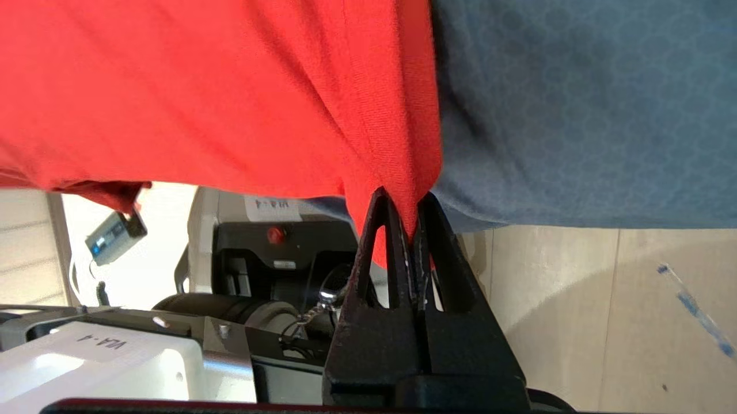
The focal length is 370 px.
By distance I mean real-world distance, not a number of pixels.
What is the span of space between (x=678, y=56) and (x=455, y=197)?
98 mm

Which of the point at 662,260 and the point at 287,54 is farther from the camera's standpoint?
the point at 662,260

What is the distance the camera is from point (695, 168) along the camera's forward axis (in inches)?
4.83

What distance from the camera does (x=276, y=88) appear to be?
0.536 ft

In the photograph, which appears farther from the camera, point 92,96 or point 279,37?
point 92,96

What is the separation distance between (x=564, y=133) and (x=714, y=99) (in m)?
0.04

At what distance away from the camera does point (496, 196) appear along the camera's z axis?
170 millimetres

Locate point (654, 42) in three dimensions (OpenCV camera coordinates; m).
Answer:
(0.079, -0.047, 0.103)

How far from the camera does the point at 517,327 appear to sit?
2.333 feet

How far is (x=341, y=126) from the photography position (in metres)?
0.15

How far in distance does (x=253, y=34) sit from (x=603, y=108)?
5.20 inches

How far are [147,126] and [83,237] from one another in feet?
4.10

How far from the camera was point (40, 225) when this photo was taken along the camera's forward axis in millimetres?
1144

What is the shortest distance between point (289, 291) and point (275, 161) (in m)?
0.47

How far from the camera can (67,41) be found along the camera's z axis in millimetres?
199

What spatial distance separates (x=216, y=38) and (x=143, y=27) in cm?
4.2

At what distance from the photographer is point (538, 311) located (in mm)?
682

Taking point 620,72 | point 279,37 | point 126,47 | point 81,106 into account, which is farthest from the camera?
point 81,106

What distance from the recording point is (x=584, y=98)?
11.9cm

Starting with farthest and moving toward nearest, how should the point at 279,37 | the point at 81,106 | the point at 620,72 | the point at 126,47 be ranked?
the point at 81,106 > the point at 126,47 > the point at 279,37 > the point at 620,72

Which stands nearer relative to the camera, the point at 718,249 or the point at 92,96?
the point at 92,96

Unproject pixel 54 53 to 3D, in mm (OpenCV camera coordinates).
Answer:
(-175, -87, 207)

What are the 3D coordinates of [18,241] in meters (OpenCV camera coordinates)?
(-1.033, 0.091, 1.099)
